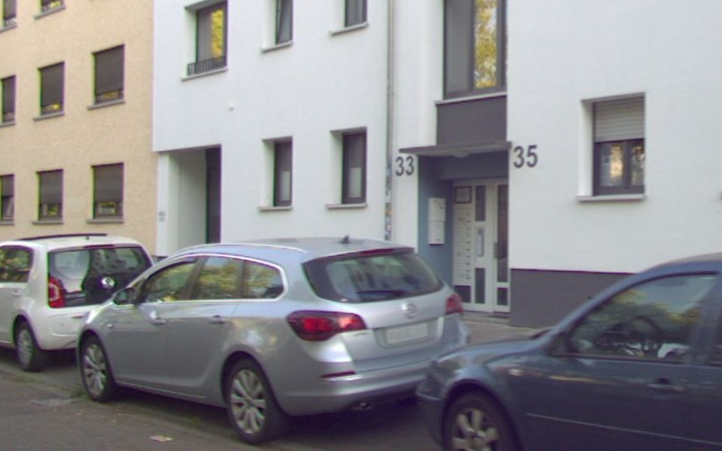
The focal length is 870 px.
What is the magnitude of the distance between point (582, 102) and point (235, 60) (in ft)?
28.0

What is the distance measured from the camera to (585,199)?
10.9 m

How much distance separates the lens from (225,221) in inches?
700

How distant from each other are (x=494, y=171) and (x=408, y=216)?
5.42 feet

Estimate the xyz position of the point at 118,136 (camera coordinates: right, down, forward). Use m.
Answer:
(-5.50, -2.02, 21.62)

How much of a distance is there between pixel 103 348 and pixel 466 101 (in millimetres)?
6720

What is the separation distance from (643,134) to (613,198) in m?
0.91

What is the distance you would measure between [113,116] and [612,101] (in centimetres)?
1418

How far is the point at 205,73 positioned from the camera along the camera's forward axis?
61.9 feet

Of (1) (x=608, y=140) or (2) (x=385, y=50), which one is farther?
(2) (x=385, y=50)

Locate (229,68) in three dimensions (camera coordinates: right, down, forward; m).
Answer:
(-2.47, -2.99, 17.69)

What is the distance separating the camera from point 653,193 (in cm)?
1013

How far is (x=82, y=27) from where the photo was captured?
2313 centimetres

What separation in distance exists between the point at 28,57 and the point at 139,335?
781 inches

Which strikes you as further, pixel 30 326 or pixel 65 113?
pixel 65 113

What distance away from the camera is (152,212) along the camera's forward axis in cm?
2042

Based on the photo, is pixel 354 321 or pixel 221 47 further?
pixel 221 47

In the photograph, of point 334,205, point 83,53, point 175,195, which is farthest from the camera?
point 83,53

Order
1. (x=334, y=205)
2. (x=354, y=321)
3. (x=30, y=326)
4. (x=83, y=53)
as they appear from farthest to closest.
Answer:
(x=83, y=53) → (x=334, y=205) → (x=30, y=326) → (x=354, y=321)

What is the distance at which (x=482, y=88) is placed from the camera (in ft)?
42.7

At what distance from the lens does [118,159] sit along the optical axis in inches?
849

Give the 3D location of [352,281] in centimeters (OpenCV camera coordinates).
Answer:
(-4, 42, 689)

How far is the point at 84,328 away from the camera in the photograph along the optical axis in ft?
29.1
